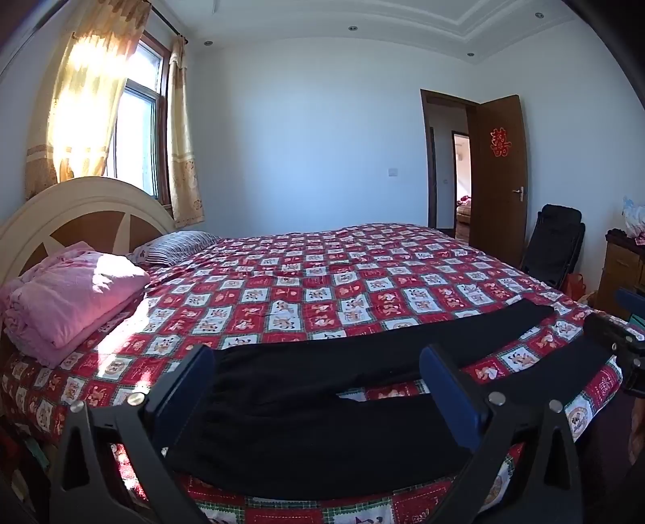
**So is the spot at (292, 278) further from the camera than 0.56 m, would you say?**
yes

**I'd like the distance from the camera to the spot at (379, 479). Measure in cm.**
approximately 21.7 cm

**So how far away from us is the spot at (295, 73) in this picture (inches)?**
approximately 76.8 in

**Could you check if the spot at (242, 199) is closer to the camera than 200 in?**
yes

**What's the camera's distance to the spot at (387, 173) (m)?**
approximately 2.384 m

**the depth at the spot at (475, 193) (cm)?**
approximately 256.7 cm

